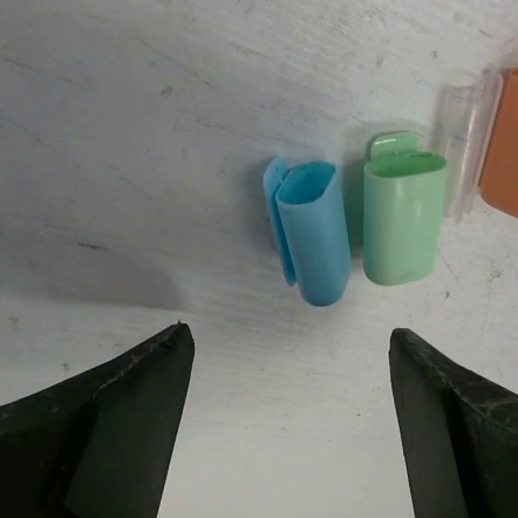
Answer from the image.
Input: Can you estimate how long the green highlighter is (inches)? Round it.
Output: 2
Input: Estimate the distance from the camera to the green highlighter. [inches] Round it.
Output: 5
